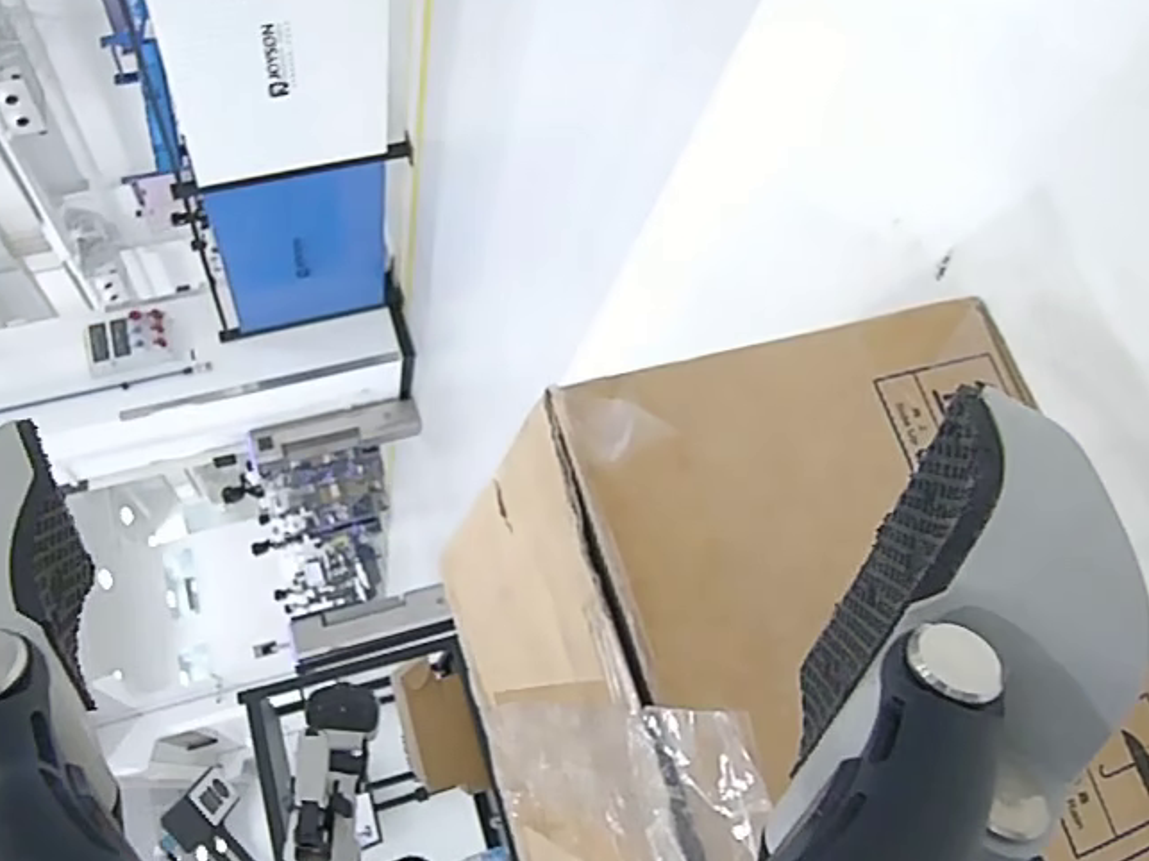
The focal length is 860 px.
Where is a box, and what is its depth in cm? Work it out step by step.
Pixel: (436, 715)
Endpoints: (424, 660), (452, 786)
Span in the image = √((452 − 424)² + (786 − 660)²) = 129 px
True span ≈ 21.8 cm
Distance = focal length × true span ÷ span in the image = 860 × 21.8 ÷ 129 = 145.3 cm
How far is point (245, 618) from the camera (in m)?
6.466
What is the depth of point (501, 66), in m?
2.692
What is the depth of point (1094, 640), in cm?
7.7
